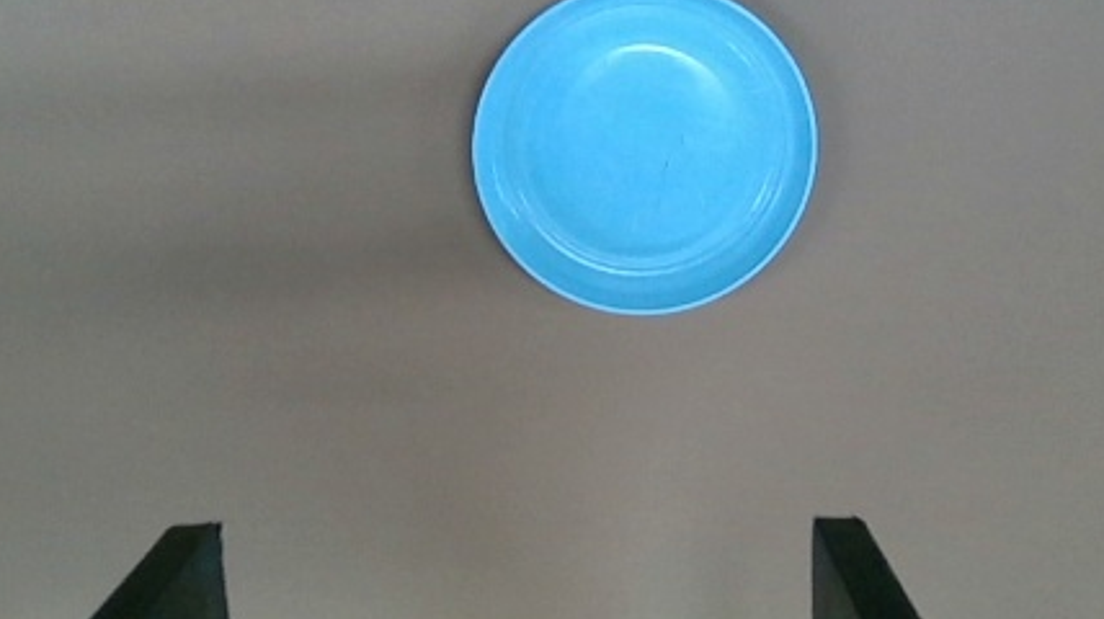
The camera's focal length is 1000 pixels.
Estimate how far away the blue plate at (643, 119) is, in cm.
57.4
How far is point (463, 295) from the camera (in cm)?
62.1
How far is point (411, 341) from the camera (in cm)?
62.9
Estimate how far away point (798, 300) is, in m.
0.622
